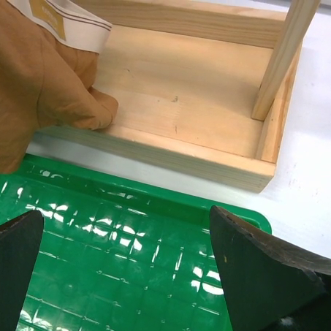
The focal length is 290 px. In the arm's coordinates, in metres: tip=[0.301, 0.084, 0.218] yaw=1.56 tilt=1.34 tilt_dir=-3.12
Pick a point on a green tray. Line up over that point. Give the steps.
Green tray: at (119, 293)
Going straight down, the gripper lands at: (155, 271)
Error right in the picture ≈ -0.041 m
Error up in the picture ≈ -0.021 m
Picture right, in the arm's axes = (cos(yaw), sin(yaw)) = (cos(1.56), sin(1.56)) = (0.011, 1.000)
Picture up, in the arm's axes = (-sin(yaw), cos(yaw)) = (-1.000, 0.011)
Move = error right × picture right + error up × picture up = -0.041 × (0.011, 1.000) + (-0.021) × (-1.000, 0.011) = (0.021, -0.041) m
Target = tip + move = (0.301, 0.084) + (0.021, -0.041) = (0.322, 0.043) m
Length of the move = √(0.021² + (-0.041)²) = 0.046 m
Lined up before moving (within 0.02 m)? 0.046 ≥ 0.02, so no
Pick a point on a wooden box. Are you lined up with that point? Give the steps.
Wooden box: at (191, 80)
Going straight down, the gripper lands at: (155, 271)
Error right in the picture ≈ 0.065 m
Error up in the picture ≈ 0.258 m
Picture right, in the arm's axes = (cos(yaw), sin(yaw)) = (cos(1.56), sin(1.56)) = (0.011, 1.000)
Picture up, in the arm's axes = (-sin(yaw), cos(yaw)) = (-1.000, 0.011)
Move = error right × picture right + error up × picture up = 0.065 × (0.011, 1.000) + 0.258 × (-1.000, 0.011) = (-0.257, 0.068) m
Target = tip + move = (0.301, 0.084) + (-0.257, 0.068) = (0.044, 0.152) m
Length of the move = √((-0.257)² + 0.068²) = 0.266 m
Lined up (within 0.02 m)? 0.266 ≥ 0.02, so no
